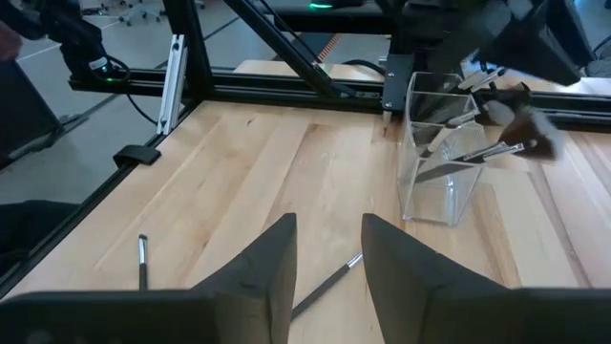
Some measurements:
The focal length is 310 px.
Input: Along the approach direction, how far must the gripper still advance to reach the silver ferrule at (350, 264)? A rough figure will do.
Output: 130 mm
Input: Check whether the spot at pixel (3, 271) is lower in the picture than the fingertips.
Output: yes
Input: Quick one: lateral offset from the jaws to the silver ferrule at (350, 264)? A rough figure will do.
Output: right by 31 mm
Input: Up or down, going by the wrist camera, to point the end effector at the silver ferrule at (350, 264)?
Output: down
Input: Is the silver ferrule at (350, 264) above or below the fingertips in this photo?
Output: below
